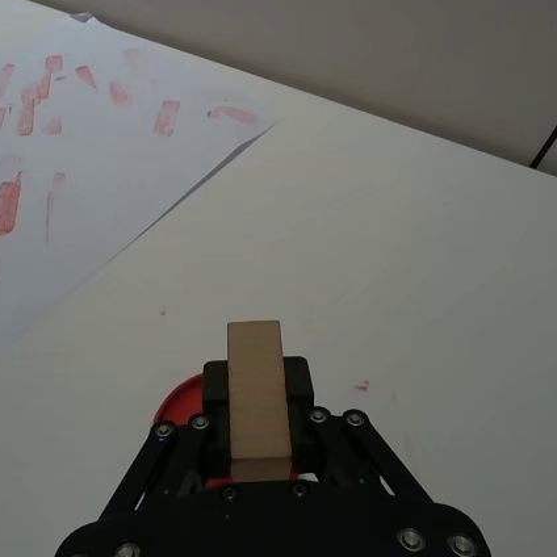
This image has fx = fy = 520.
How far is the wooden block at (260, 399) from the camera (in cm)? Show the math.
Actual span ≈ 1.6 cm
Endpoints: (230, 401), (285, 399)
Span in the image = sqrt((285 - 230)^2 + (401 - 399)^2) = 55 px
Depth = focal length * actual span / span in the image = 520 * 1.6 / 55 = 15.1 cm
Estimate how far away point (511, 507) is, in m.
0.220
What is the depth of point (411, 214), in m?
0.330
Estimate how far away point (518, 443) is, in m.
0.239
